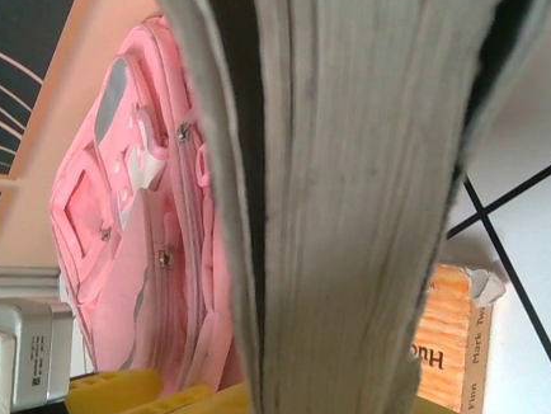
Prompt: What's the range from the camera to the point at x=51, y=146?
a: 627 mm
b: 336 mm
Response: a

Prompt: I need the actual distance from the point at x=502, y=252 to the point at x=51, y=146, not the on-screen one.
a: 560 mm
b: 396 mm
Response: a

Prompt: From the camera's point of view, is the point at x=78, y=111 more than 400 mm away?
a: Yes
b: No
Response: a

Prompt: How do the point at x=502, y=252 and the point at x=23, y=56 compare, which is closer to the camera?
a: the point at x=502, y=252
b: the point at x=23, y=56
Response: a

